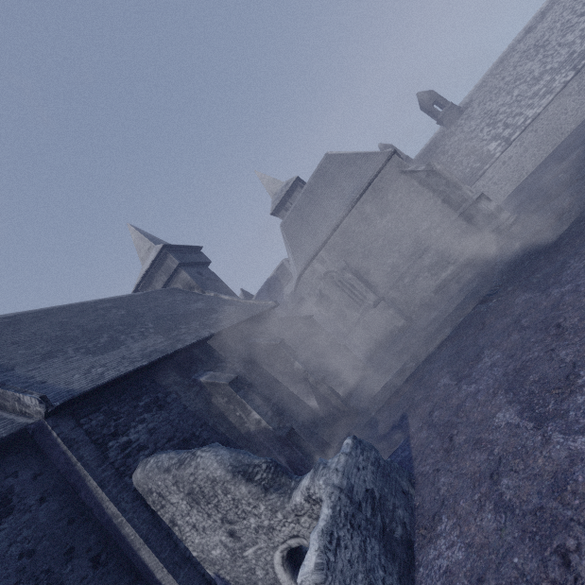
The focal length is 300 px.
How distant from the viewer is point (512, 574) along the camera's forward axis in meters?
3.56

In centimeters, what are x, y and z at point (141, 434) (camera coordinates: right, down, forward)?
(-404, 379, 813)

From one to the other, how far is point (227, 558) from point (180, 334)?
317 inches

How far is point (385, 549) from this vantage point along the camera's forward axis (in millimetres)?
4712

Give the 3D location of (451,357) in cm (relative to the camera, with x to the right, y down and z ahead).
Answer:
(517, 212, 978)

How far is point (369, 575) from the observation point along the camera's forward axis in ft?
13.8

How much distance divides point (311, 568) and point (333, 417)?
1015cm

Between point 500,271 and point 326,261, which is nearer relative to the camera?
point 500,271

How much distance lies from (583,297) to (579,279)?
92 cm

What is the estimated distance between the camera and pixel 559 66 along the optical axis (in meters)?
23.9

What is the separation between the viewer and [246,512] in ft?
19.2

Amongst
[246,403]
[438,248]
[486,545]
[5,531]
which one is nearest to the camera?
[486,545]

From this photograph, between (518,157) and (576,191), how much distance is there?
16169 mm

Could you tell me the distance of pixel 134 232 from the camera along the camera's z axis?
23.2 meters

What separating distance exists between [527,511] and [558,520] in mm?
418

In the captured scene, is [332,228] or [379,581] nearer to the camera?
[379,581]

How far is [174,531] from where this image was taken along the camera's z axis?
270 inches

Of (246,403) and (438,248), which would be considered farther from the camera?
(438,248)

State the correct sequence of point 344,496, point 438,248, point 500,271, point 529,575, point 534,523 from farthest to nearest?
1. point 438,248
2. point 500,271
3. point 344,496
4. point 534,523
5. point 529,575

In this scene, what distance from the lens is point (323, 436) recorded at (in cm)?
1283

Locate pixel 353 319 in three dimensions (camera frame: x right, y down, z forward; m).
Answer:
(4.34, 1.94, 21.31)

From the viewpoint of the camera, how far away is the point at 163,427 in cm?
865

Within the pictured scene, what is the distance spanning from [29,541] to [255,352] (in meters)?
9.40
